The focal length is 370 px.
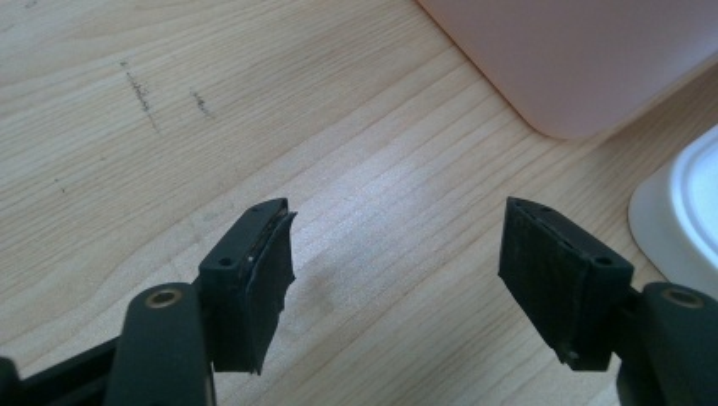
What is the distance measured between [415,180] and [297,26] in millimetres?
93

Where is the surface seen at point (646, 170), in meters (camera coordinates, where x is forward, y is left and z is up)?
(0.155, -0.122, 0.014)

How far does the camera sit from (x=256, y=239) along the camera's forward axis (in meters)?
0.08

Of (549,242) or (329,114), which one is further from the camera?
(329,114)

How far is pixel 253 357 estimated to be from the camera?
7.2cm

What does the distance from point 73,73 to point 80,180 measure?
2.05 inches

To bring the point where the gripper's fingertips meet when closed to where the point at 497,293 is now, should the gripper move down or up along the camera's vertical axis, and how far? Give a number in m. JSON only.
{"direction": "down", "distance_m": 0.027}

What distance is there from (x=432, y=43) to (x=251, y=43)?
3.30 inches

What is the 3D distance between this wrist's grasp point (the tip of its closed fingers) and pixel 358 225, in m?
0.03

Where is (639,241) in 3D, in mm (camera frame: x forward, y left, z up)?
(143, -109, -15)

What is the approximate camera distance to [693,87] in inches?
6.60

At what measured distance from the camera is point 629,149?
0.16 m

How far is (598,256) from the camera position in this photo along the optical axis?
6.9 centimetres

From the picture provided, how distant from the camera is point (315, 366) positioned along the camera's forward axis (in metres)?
0.13

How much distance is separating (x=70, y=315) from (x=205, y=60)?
0.380ft

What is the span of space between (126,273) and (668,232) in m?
0.20

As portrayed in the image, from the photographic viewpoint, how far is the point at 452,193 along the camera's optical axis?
14.9cm

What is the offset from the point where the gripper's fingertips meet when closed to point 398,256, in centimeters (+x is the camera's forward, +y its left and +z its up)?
(2.8, -0.6, -1.3)

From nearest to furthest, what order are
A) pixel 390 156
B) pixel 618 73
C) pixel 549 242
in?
1. pixel 549 242
2. pixel 618 73
3. pixel 390 156

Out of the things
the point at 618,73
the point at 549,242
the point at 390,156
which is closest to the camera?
the point at 549,242

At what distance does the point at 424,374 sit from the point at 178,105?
0.482 feet

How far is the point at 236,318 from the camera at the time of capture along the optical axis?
68 mm

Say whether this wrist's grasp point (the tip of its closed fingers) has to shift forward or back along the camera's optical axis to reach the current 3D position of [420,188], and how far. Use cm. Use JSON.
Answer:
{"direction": "forward", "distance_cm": 3.6}

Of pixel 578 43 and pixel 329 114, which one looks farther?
pixel 329 114

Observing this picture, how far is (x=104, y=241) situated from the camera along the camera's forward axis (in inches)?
5.52

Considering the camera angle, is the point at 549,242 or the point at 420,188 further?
the point at 420,188

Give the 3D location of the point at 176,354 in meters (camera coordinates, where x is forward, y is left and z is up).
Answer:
(0.053, 0.026, -0.022)
